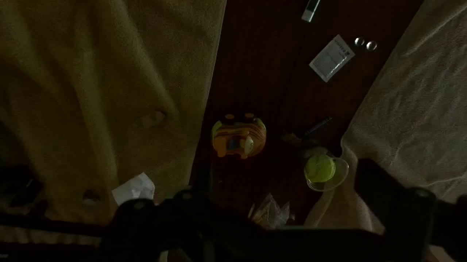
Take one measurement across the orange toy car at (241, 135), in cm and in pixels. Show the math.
Physical size ≈ 11.6 cm
Edge pixels: (211, 138), (265, 134)
Apparent size = √((265 - 211)² + (138 - 134)²) = 54 px
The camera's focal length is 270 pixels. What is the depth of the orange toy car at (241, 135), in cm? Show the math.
Distance = focal length × physical size / apparent size = 270 × 11.6 / 54 = 58.0 cm
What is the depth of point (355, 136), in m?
0.672
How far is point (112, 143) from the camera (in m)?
0.562
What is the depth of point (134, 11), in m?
0.447
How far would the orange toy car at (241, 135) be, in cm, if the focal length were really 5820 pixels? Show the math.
Distance = focal length × physical size / apparent size = 5820 × 11.6 / 54 = 1250.2 cm
